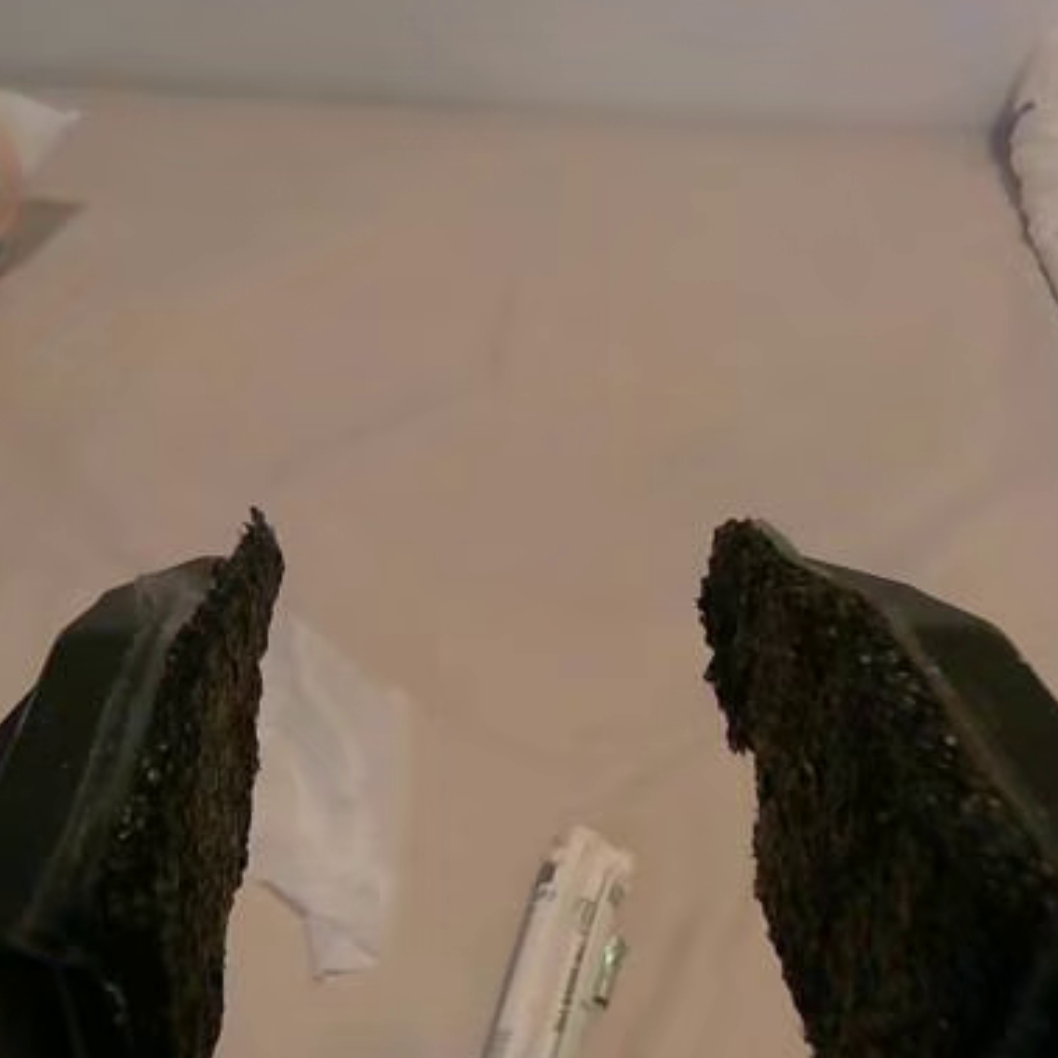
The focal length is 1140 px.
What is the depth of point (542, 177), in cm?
84.2
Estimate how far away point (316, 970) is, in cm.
40.5
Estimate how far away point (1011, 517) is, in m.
0.567
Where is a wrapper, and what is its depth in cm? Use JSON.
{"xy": [542, 1020], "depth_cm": 38.0}
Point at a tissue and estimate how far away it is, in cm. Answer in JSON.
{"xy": [322, 791], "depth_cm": 45.3}
